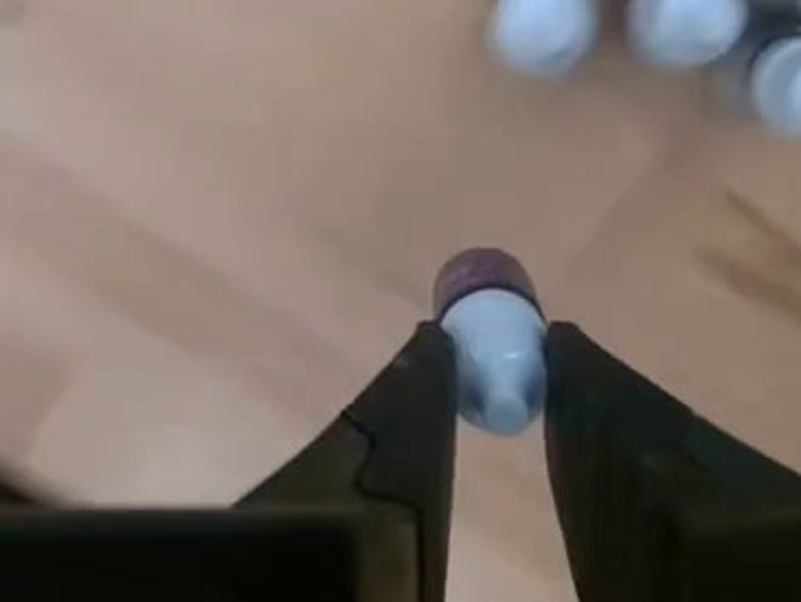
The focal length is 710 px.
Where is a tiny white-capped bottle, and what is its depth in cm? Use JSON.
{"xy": [687, 9], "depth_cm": 11.8}
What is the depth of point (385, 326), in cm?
18.4
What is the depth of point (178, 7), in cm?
16.0
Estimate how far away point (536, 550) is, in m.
0.206
